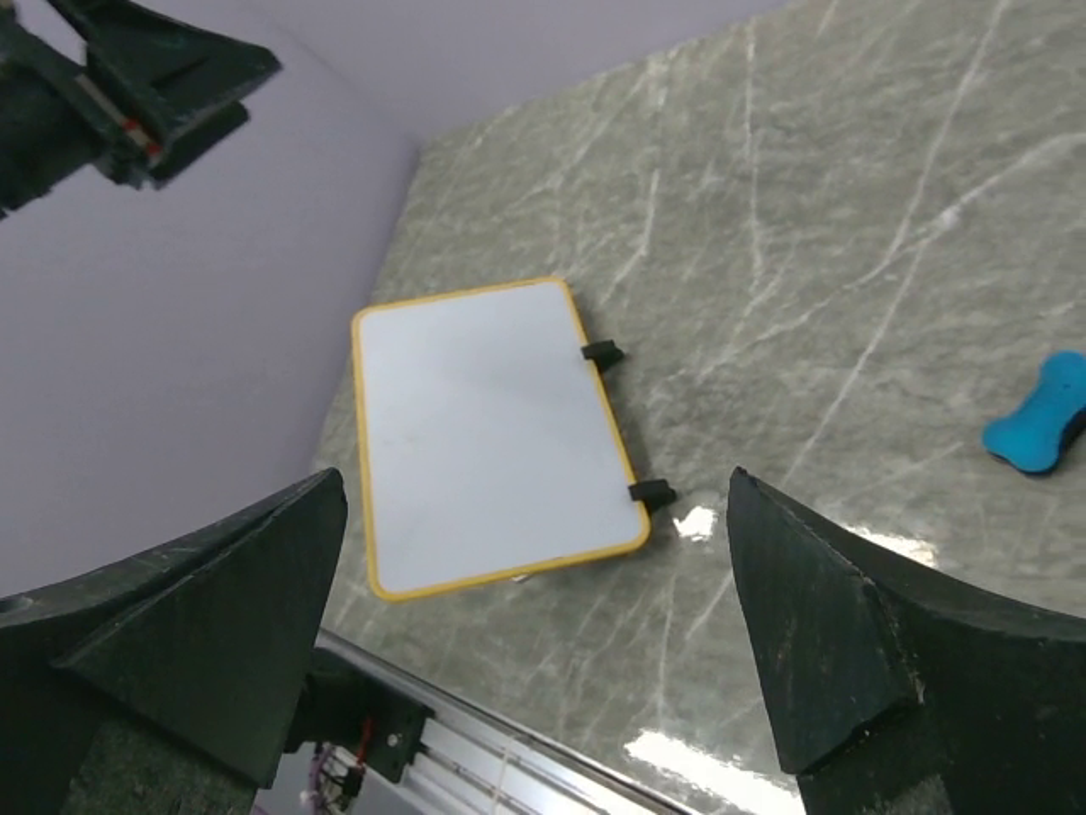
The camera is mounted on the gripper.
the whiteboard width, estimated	8 in.
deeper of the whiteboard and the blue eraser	The whiteboard.
